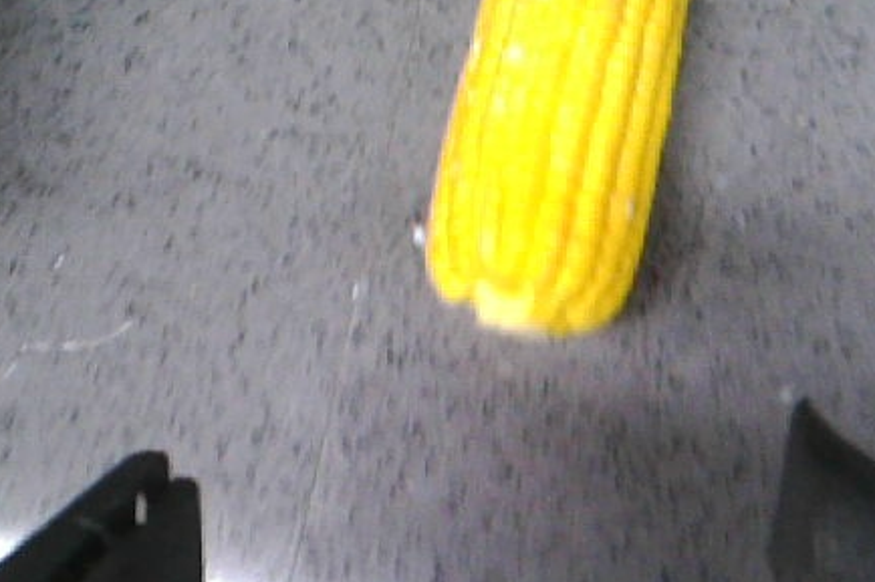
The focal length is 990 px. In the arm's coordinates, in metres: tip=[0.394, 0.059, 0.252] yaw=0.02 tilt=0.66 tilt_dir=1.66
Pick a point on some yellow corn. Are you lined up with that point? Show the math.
Yellow corn: at (561, 111)
Spot straight below the gripper: (516, 537)
Error right in the picture ≈ 0.014 m
Error up in the picture ≈ 0.090 m
Picture right, in the arm's axes = (cos(yaw), sin(yaw)) = (cos(0.02), sin(0.02)) = (1.000, 0.020)
Picture up, in the arm's axes = (-sin(yaw), cos(yaw)) = (-0.020, 1.000)
Move = error right × picture right + error up × picture up = 0.014 × (1.000, 0.020) + 0.090 × (-0.020, 1.000) = (0.012, 0.090) m
New position = tip + move = (0.394, 0.059) + (0.012, 0.090) = (0.406, 0.149) m
Distance to move = √(0.012² + 0.090²) = 0.091 m
Lined up (within 0.02 m)? 0.091 ≥ 0.02, so no
